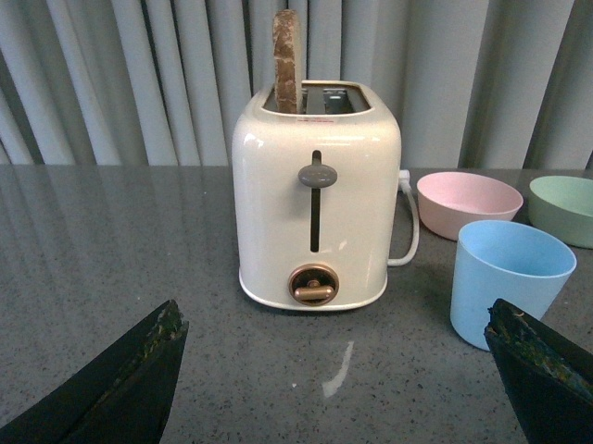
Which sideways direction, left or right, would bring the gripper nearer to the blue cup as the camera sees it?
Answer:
right
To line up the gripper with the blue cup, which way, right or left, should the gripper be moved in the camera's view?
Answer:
right
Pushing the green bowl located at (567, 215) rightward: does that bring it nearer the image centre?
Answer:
no
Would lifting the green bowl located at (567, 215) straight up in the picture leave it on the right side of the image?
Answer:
yes
